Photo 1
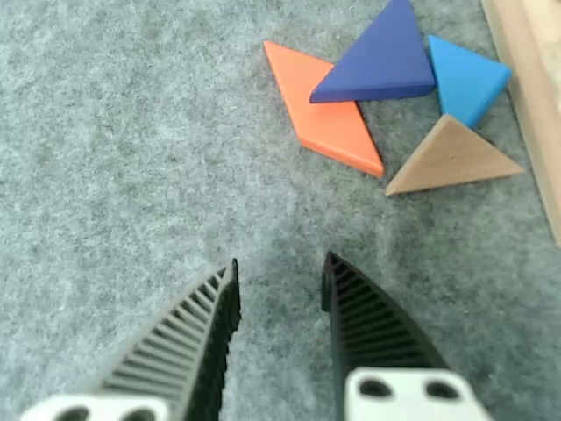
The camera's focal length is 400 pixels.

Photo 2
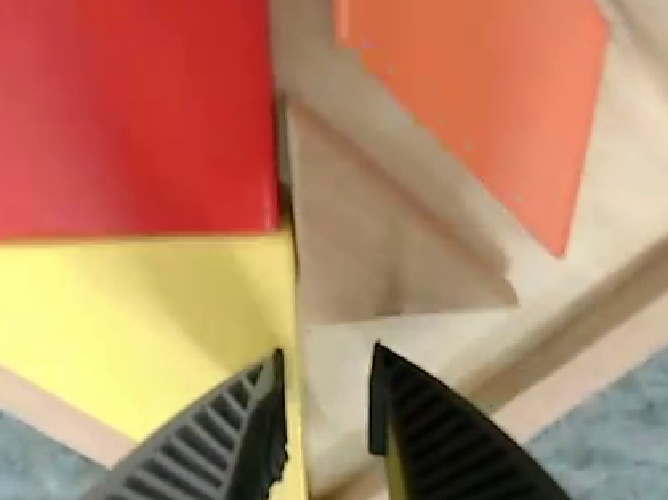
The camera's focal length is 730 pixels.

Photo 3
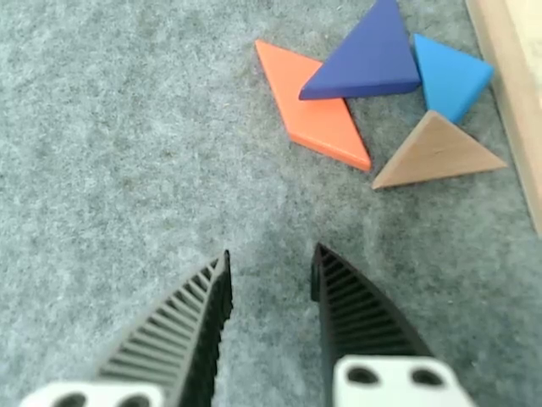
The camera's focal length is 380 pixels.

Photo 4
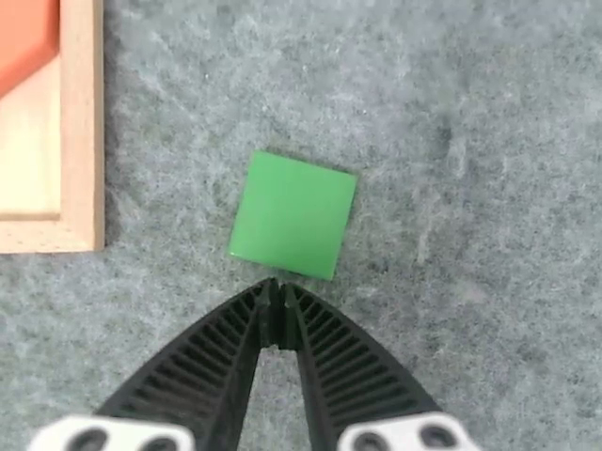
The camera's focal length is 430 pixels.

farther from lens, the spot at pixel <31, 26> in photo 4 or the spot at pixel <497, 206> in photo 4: spot at pixel <497, 206> in photo 4
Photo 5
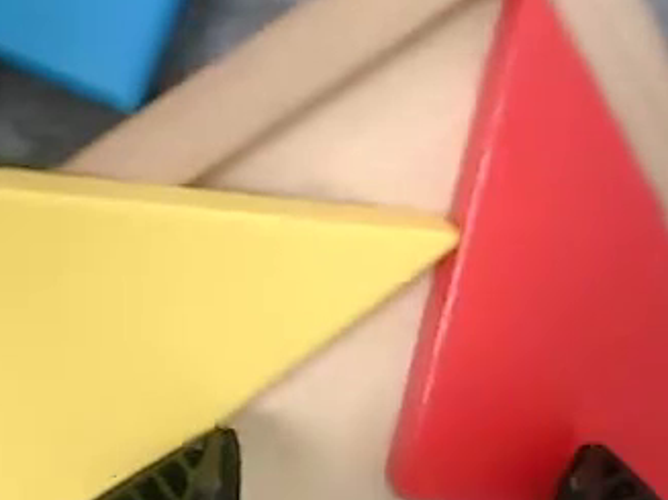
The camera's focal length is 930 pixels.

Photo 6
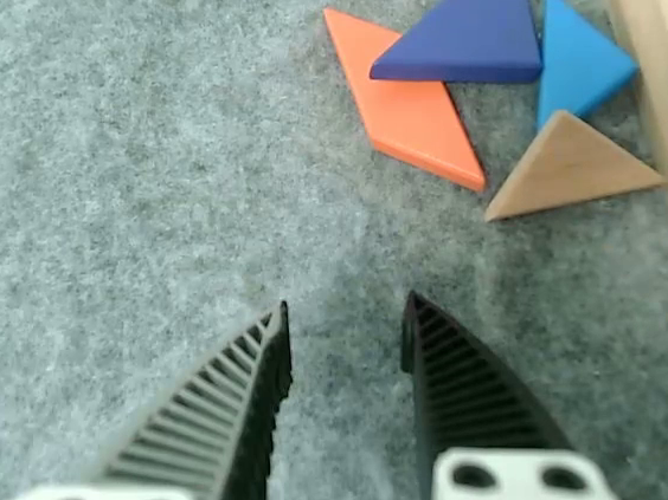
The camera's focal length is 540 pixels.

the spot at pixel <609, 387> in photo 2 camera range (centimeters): 13.4
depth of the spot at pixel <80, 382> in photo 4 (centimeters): 13.3
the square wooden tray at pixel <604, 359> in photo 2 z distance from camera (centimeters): 11.9
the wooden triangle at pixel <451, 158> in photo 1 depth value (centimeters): 13.2
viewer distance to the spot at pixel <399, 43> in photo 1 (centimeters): 14.0
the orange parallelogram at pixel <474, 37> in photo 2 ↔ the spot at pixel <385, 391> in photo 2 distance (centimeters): 5.1
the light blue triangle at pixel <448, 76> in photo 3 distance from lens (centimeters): 14.2
